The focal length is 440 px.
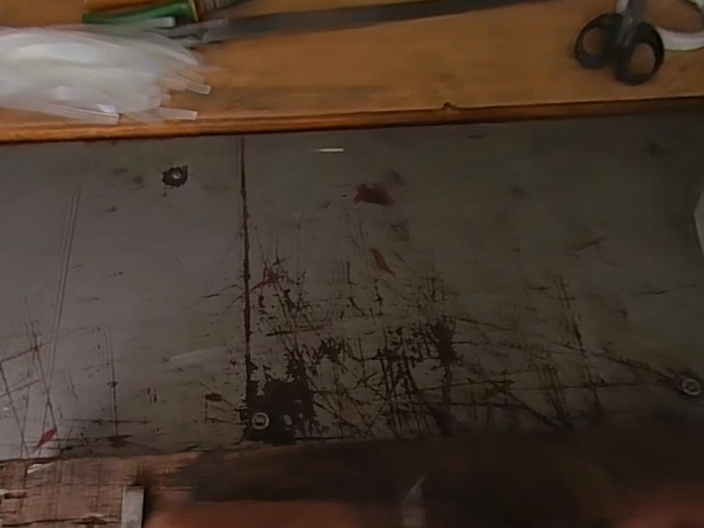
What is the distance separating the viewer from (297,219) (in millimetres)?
358

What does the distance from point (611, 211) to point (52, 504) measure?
0.44 metres

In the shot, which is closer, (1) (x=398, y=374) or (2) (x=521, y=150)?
(1) (x=398, y=374)

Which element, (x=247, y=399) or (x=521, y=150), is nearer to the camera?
(x=247, y=399)

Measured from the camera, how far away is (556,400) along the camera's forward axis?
31.4cm

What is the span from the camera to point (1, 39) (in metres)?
0.37

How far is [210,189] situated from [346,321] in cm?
16.0

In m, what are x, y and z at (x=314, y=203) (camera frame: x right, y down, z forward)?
(-0.032, -0.049, 0.368)

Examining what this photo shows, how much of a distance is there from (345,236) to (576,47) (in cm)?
29.1

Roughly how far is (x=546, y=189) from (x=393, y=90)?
0.518 feet

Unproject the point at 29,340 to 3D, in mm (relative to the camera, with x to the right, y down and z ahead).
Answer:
(-230, 54, 286)

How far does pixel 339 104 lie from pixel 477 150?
0.414ft

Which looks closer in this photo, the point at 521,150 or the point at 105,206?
the point at 105,206

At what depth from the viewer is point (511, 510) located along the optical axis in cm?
23.2

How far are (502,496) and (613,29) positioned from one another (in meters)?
0.44

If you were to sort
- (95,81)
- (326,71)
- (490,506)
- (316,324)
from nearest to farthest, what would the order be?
(490,506) → (316,324) → (95,81) → (326,71)

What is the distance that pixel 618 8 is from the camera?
1.575 ft

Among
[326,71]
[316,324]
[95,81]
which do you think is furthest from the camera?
[326,71]

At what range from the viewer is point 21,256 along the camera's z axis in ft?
1.03

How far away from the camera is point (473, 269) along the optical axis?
1.157ft

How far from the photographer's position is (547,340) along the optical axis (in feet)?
1.10

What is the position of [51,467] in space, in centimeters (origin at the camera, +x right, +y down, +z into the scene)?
(-16.0, 10.8, 20.9)

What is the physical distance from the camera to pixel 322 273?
1.110ft
